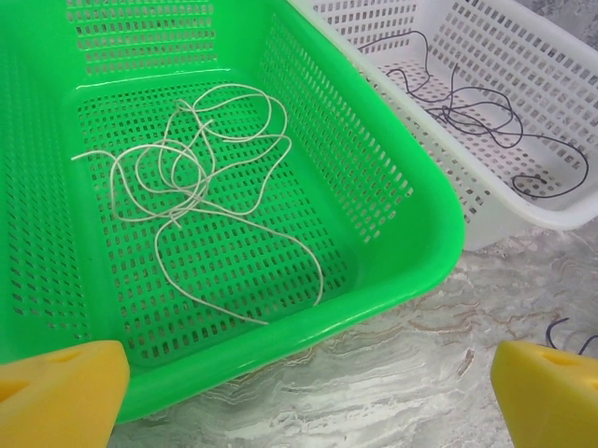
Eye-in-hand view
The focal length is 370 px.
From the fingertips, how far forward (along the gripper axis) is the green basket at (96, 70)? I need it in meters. Estimated 0.326m.
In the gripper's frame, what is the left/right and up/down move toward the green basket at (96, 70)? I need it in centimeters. The gripper should go 21.4cm to the left and 5.4cm up.
